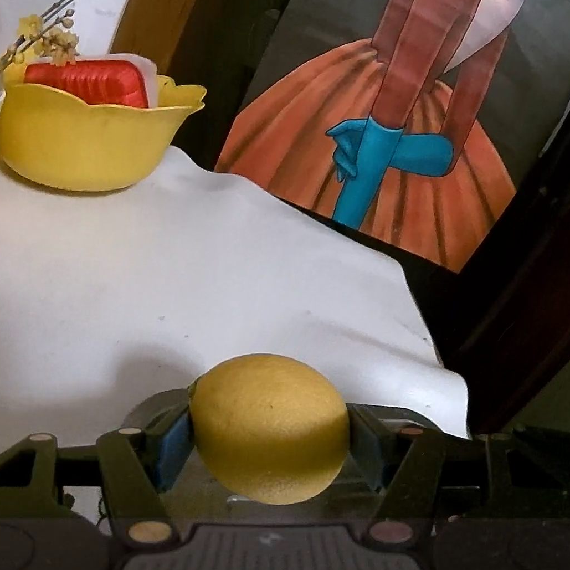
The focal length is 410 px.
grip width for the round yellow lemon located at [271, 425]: 5.3 cm
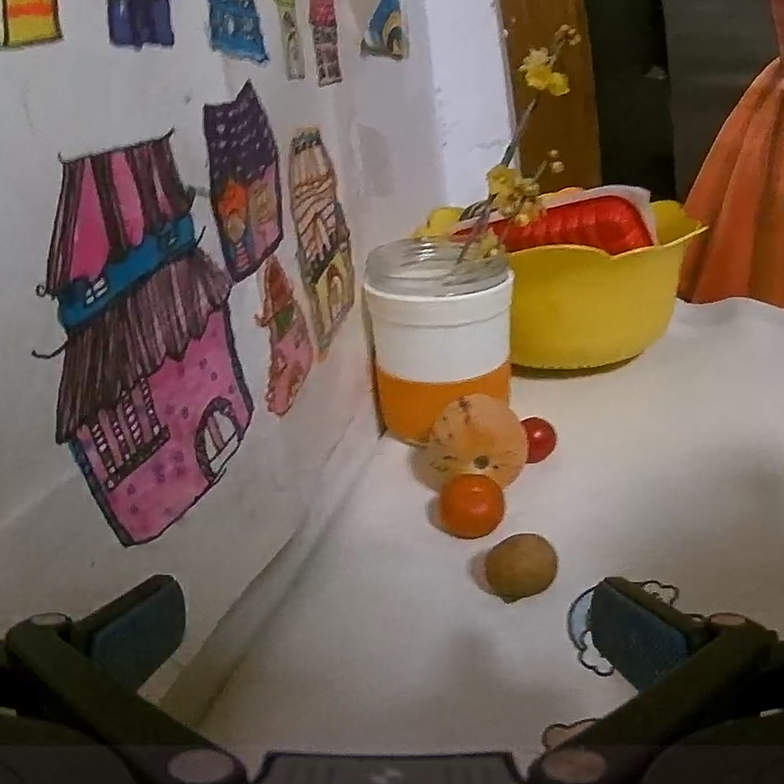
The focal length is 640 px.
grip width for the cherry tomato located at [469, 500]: 3.0 cm
